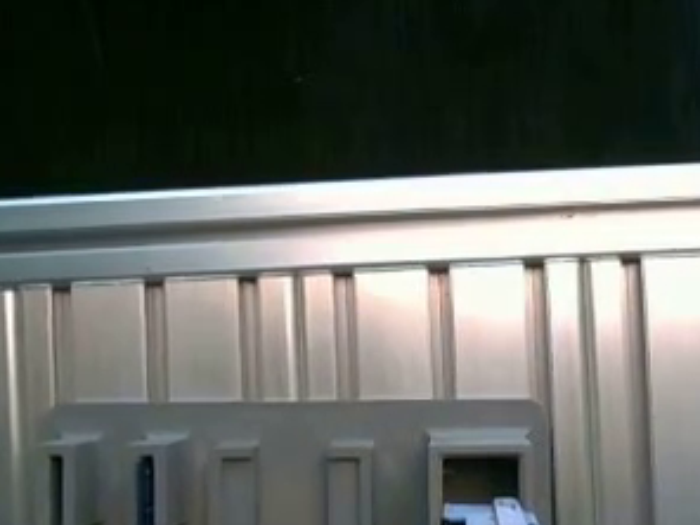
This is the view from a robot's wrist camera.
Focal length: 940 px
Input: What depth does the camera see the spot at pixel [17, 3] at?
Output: Around 1.290 m.
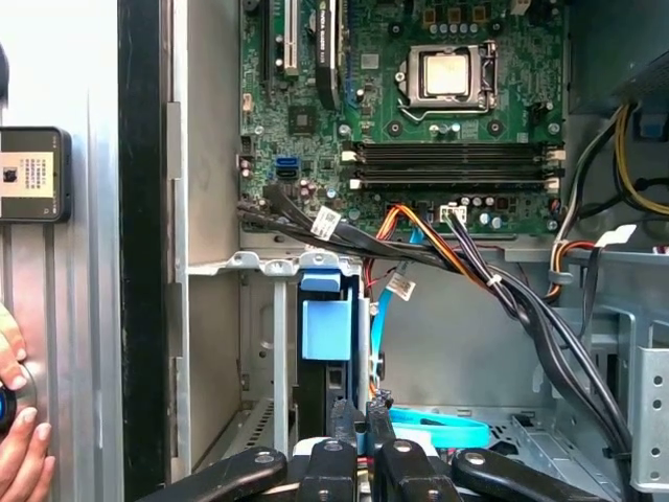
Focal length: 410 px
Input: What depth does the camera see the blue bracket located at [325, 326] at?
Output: Around 0.183 m.
